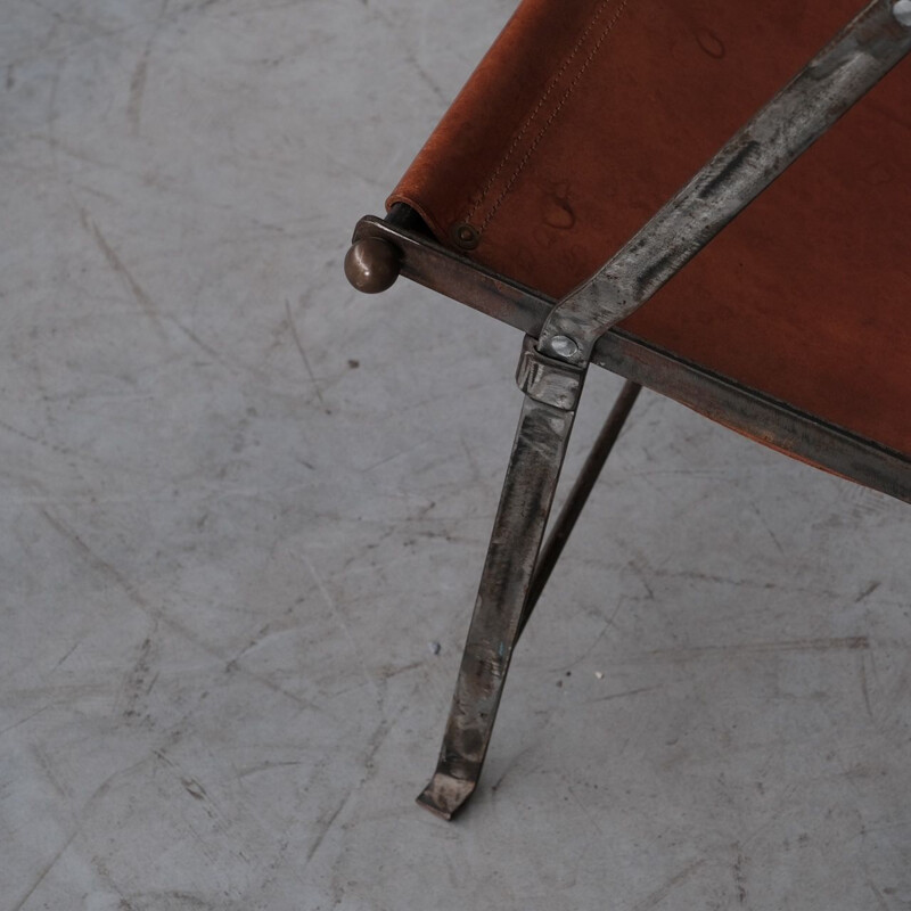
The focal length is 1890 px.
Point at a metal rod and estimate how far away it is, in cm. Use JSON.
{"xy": [580, 495], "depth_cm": 140.2}
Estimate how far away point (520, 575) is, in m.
1.213
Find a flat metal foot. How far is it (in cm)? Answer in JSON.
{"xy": [445, 795], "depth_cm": 135.7}
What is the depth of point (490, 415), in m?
1.579
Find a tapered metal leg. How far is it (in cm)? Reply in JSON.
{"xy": [503, 588], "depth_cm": 122.5}
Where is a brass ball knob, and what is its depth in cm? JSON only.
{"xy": [371, 265], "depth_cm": 105.9}
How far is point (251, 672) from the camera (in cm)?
142.4
